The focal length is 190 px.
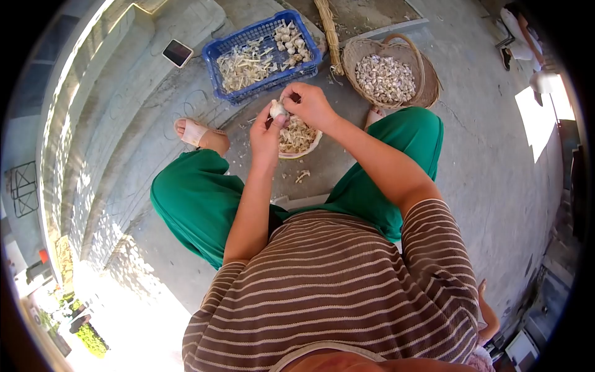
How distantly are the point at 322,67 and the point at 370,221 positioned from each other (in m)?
0.694

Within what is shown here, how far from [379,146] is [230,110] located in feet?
1.927

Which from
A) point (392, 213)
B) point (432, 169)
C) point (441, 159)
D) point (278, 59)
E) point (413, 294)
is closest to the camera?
point (413, 294)

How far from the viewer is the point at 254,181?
0.362 m

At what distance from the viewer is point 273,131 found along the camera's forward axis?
35.4cm

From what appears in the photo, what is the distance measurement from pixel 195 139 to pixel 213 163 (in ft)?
0.870

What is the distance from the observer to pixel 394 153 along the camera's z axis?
1.007ft

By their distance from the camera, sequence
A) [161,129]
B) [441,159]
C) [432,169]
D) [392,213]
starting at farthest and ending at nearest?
[441,159] → [161,129] → [392,213] → [432,169]

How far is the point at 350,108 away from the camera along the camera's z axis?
2.519 ft

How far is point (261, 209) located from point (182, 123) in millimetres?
499

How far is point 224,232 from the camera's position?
39.2 cm

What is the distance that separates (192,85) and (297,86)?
2.071 ft

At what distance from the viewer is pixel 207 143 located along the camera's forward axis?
2.088 ft

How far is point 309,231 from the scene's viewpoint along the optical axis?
32.8 centimetres

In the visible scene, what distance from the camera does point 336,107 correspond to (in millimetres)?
774

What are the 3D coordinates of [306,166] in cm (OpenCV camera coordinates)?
(5.6, -12.3, 84.3)

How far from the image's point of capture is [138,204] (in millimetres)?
832

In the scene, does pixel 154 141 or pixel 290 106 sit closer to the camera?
pixel 290 106

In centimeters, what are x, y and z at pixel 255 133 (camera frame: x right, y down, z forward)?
(-7.4, -11.9, 35.8)

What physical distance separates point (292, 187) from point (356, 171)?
1.483ft

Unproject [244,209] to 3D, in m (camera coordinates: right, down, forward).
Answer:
(-0.095, 0.029, 0.366)

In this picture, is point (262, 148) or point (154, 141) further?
point (154, 141)

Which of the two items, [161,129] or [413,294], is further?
[161,129]
